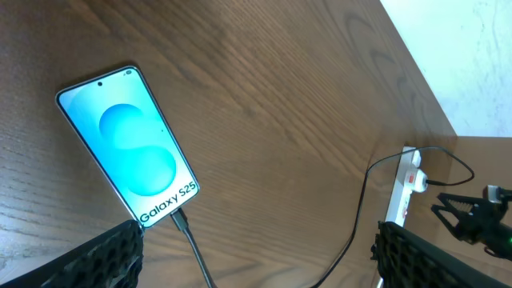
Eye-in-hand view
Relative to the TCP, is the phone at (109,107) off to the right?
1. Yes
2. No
2.
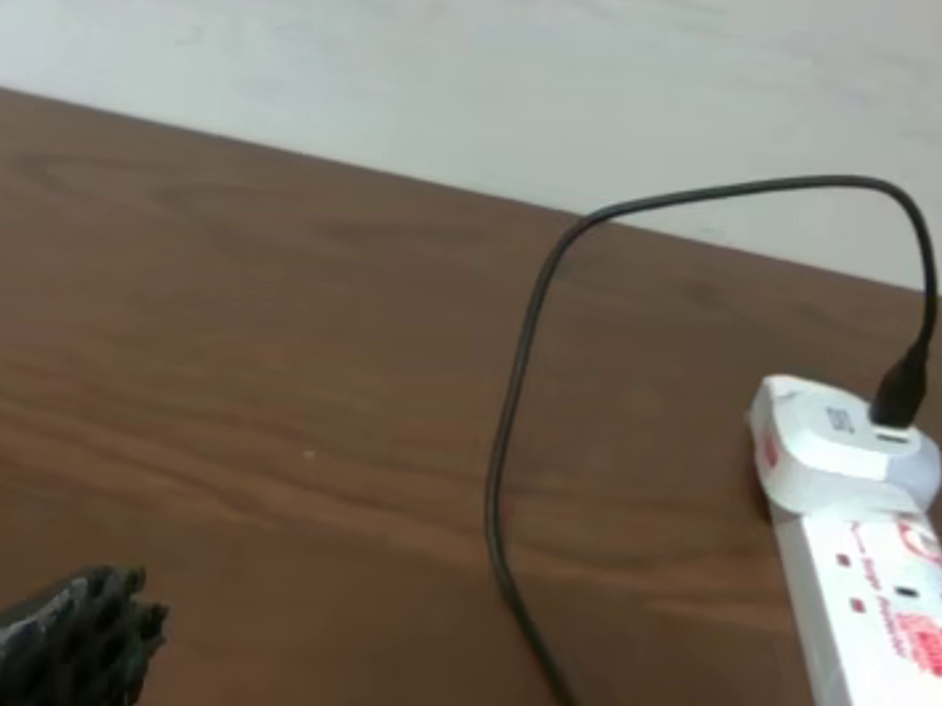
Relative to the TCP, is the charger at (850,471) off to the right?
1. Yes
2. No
1.
